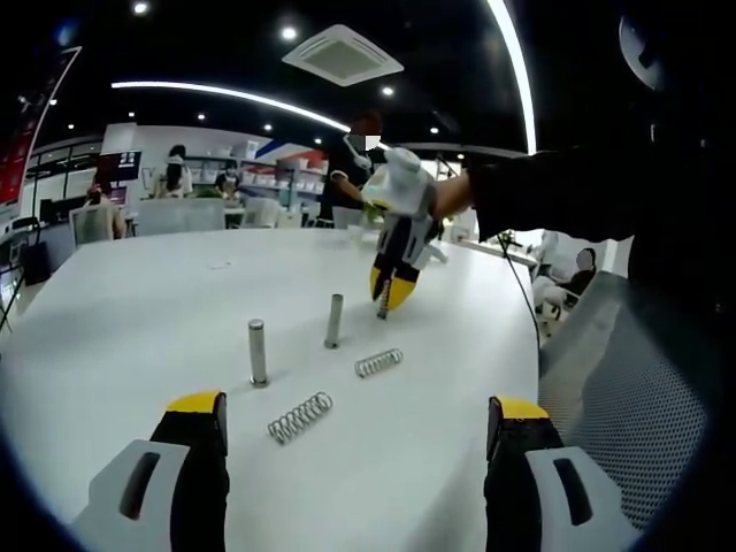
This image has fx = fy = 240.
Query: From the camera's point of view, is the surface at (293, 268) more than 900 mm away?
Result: nope
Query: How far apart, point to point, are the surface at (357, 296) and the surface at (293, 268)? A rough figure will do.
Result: Around 189 mm.
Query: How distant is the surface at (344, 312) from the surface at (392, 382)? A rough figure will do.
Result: It comes to 156 mm.
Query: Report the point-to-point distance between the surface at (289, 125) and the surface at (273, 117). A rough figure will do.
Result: Around 383 mm, point to point.
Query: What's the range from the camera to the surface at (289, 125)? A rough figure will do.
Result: Looks like 3848 mm.
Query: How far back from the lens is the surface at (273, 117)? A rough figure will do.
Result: About 3576 mm.
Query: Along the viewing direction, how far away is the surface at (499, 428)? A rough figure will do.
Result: Around 73 mm.
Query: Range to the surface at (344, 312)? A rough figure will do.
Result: Looks like 350 mm.
